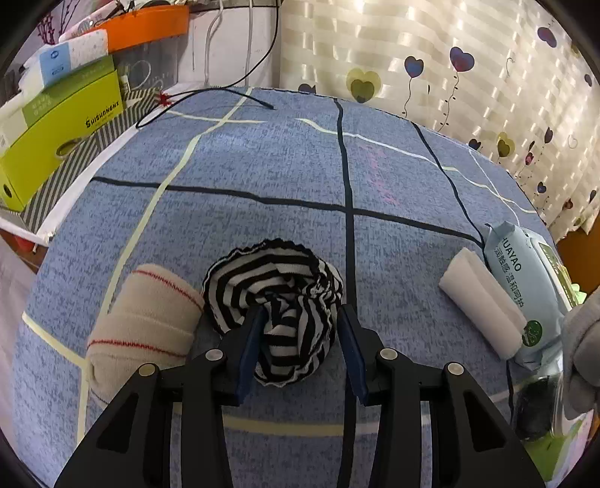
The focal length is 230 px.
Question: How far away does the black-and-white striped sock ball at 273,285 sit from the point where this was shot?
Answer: 12.3 centimeters.

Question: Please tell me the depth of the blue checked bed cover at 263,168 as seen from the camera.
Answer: 20.3 centimeters.

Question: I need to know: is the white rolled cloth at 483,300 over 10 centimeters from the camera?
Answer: Yes.

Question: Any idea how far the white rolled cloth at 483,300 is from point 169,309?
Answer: 21.0 centimeters.

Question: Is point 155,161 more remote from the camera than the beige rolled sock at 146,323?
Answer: Yes.

